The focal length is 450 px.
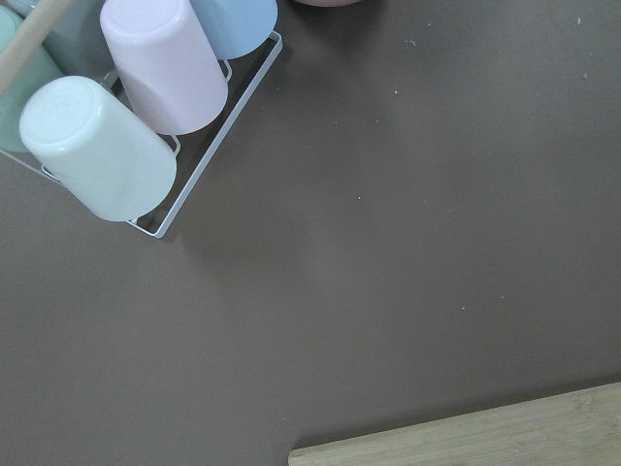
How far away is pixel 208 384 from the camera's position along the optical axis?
39.2cm

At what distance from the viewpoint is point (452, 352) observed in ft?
1.278

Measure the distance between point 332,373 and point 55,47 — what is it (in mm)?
334

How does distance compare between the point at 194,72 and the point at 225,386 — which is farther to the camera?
the point at 225,386

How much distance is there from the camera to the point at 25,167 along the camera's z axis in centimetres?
43.7

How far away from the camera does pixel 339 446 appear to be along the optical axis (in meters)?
0.369

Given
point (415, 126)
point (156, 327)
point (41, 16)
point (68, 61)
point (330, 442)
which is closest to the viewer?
point (41, 16)

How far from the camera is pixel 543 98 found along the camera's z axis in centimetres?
43.0

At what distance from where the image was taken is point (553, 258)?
402mm

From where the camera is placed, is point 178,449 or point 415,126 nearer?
point 178,449

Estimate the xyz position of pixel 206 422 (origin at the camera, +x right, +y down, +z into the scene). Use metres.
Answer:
(-0.090, 0.160, 0.387)

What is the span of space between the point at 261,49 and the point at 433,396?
1.182ft

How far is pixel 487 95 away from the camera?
433 millimetres

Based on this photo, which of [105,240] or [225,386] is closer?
[225,386]

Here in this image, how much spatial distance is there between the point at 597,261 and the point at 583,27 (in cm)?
23.3

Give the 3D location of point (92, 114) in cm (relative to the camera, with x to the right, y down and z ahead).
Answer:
(-13.0, -7.2, 26.9)

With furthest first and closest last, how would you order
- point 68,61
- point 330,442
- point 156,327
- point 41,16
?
point 156,327
point 330,442
point 68,61
point 41,16

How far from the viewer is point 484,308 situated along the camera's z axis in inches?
15.58

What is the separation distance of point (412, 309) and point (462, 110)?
0.641 ft

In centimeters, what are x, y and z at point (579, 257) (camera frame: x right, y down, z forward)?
(23.9, 2.0, 40.1)

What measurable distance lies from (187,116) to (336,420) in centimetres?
27.3

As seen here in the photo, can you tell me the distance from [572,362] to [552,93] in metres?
0.249

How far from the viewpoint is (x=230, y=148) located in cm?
43.3
